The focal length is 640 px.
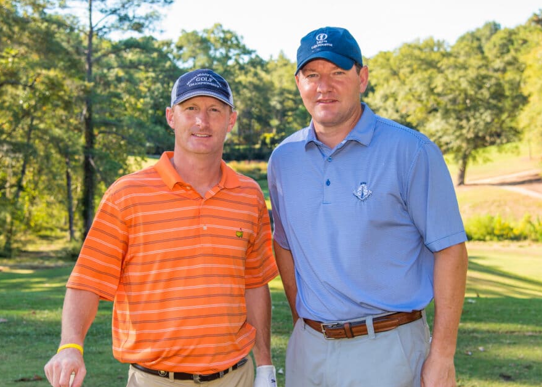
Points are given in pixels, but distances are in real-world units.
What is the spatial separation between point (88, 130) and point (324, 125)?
26.2 meters

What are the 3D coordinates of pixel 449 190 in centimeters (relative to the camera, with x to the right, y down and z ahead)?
(79, -1, 282)

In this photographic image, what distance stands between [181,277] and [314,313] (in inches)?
25.2

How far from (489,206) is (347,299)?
1456 inches

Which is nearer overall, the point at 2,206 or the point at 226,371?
the point at 226,371

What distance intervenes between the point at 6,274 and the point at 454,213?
51.2ft

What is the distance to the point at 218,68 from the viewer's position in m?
54.7

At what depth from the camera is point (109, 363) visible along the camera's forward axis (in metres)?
5.77

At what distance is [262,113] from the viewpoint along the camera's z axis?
67.1 m

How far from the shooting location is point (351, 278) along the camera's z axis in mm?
2842

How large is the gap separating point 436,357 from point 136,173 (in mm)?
1571

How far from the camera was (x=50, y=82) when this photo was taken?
2276cm

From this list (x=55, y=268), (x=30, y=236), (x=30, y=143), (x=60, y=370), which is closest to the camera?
(x=60, y=370)

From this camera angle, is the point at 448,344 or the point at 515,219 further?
the point at 515,219

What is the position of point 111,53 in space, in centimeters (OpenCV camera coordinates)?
(-696, -610, 2788)

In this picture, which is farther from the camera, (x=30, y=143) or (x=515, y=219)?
(x=515, y=219)

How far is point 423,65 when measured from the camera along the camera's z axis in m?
54.0

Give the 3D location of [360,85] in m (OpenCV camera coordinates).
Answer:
(0.45, -0.54, 3.21)

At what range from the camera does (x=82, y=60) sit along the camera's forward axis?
26.3 m

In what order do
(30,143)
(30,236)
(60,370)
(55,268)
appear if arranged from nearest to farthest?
1. (60,370)
2. (55,268)
3. (30,143)
4. (30,236)

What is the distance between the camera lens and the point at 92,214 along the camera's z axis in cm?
2785

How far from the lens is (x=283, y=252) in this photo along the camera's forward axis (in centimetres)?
332

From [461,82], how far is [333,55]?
44.4 meters
